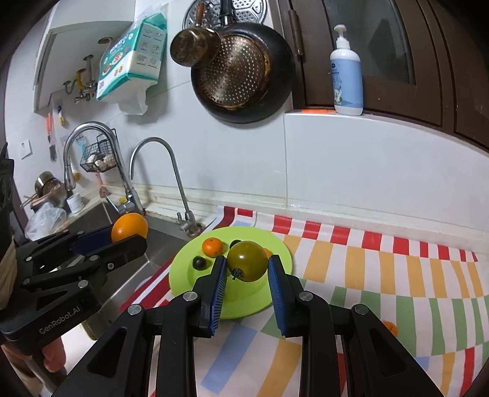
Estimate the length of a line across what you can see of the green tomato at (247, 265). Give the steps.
Real size ≈ 2.8 cm
Edges: (247, 240), (247, 282)
Size in pixels = 282 - 240 = 42 px
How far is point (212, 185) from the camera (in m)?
0.50
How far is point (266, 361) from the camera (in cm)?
18.3
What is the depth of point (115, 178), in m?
0.77
